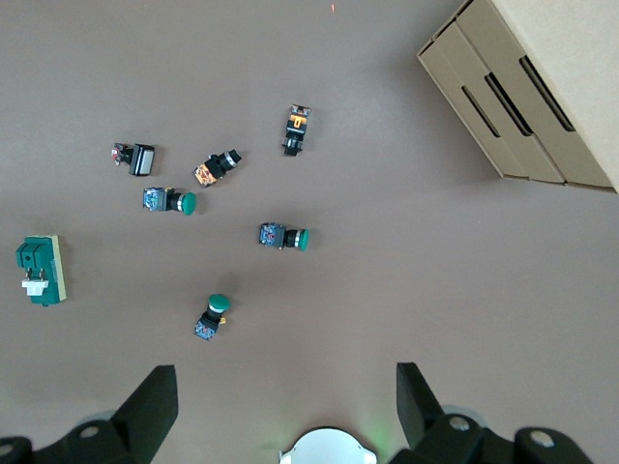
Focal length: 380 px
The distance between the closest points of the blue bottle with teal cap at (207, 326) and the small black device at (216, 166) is 18.7 centimeters.
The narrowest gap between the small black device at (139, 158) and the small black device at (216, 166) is 6.9 centimeters.
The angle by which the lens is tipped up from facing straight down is 12 degrees.
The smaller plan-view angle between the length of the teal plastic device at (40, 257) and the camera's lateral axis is 90 degrees.
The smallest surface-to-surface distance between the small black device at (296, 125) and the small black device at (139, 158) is 20.8 centimeters.
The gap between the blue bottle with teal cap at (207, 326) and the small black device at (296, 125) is 26.7 centimeters.
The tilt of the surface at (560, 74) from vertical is 89 degrees.
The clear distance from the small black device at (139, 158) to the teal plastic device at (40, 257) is 17.3 centimeters.
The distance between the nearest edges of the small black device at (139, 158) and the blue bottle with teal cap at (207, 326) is 22.8 centimeters.
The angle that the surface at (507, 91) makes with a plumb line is 1 degree.
